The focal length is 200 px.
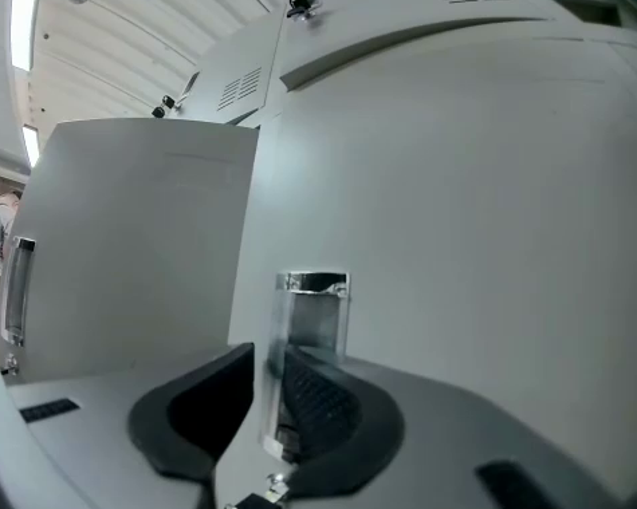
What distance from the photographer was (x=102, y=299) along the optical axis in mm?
104

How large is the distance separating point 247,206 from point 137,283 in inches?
4.29

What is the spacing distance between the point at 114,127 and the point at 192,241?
164 millimetres

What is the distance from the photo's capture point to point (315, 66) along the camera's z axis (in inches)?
5.75

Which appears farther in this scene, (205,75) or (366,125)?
(205,75)

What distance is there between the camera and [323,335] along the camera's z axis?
0.375ft

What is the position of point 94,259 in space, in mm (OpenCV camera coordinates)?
(-180, 5, 105)

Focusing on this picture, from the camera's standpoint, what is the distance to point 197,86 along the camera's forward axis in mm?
284

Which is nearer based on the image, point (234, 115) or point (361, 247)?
point (361, 247)

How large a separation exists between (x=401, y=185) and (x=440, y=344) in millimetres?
76

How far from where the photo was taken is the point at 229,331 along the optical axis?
0.446 feet

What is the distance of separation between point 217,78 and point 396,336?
436mm

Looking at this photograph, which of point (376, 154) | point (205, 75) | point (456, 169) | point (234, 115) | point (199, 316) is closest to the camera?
point (456, 169)

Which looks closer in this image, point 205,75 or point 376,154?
point 376,154

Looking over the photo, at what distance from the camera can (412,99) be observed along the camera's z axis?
0.345 feet

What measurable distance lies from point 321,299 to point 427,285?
5.8 cm

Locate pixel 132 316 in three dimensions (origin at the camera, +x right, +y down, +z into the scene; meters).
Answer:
(-0.140, 0.050, 0.112)

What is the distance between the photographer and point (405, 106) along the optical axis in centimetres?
10.7

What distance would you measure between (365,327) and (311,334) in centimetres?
3.6

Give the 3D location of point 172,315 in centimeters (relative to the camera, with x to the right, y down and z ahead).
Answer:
(-10.8, 4.8, 12.5)

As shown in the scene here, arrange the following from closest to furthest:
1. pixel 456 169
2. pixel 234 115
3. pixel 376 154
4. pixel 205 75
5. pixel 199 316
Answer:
pixel 456 169
pixel 376 154
pixel 199 316
pixel 234 115
pixel 205 75

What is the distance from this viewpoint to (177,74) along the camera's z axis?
3.639 feet

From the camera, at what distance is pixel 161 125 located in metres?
0.144
